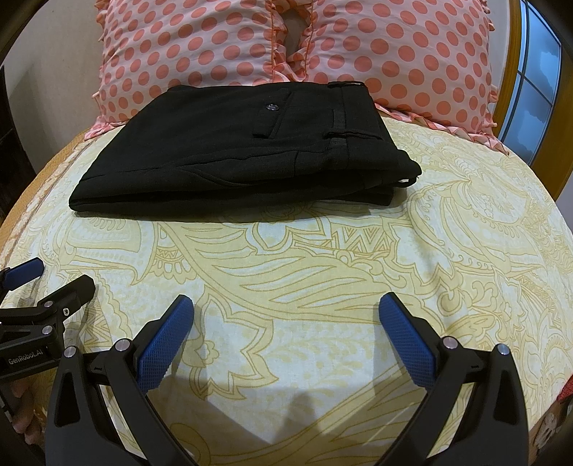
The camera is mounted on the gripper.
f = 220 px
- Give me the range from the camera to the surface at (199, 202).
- 5.8 inches.
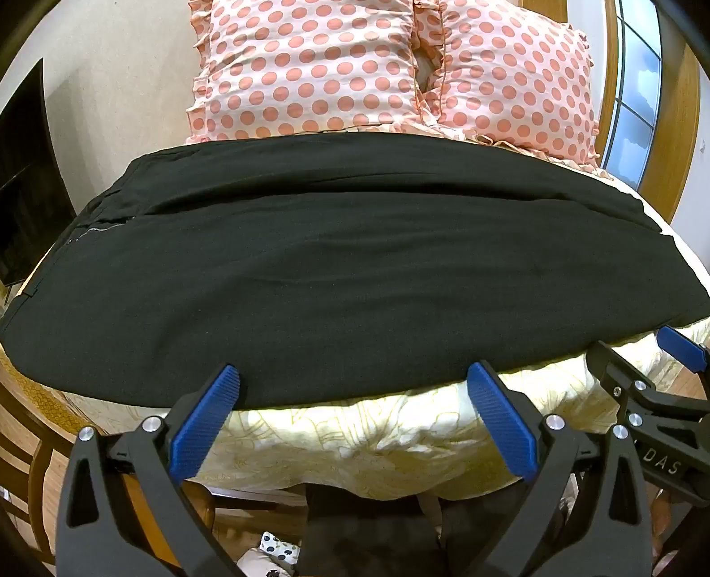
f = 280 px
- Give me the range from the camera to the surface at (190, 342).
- 4.7 inches.
